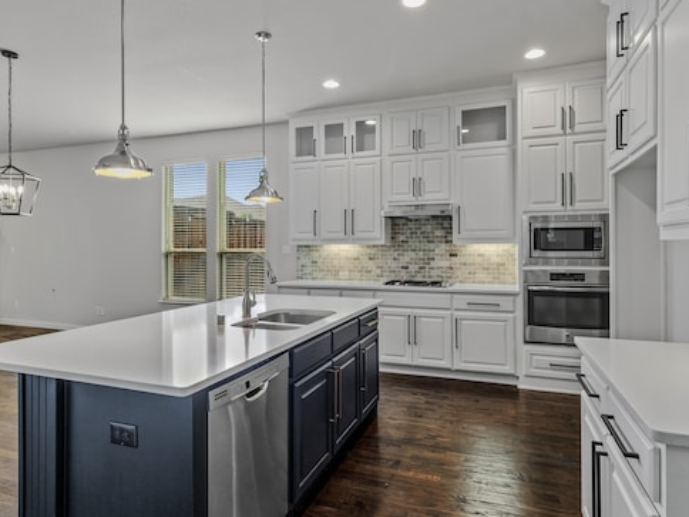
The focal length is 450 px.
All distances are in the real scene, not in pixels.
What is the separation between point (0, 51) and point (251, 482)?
13.2ft

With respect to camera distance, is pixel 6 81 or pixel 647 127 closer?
pixel 647 127

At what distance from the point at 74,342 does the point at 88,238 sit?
5.67 m

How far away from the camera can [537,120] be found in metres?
4.21

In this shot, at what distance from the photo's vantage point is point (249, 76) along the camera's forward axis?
420 centimetres

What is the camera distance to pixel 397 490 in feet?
8.16

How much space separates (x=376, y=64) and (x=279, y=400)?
3105mm

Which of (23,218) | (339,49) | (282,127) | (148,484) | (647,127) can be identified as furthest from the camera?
(23,218)

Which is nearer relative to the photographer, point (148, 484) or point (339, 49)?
point (148, 484)

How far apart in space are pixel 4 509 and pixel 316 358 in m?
1.76

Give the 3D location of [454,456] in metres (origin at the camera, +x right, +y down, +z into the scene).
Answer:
(0.69, 1.25, 2.90)

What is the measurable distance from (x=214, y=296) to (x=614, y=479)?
5448 millimetres

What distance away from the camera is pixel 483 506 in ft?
7.73

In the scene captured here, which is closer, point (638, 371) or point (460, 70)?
point (638, 371)

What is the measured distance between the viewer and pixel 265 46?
3581 millimetres

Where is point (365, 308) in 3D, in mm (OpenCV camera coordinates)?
(139, 348, 3189)

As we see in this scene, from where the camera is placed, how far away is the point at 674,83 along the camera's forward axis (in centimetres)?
169

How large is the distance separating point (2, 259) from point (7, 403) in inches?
194

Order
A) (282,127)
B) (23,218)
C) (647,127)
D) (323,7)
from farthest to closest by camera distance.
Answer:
1. (23,218)
2. (282,127)
3. (323,7)
4. (647,127)

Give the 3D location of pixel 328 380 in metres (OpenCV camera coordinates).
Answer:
(-0.10, 0.68, 2.54)

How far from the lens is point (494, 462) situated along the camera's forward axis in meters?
2.83

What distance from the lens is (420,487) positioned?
2518 millimetres

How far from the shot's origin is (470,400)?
396 cm
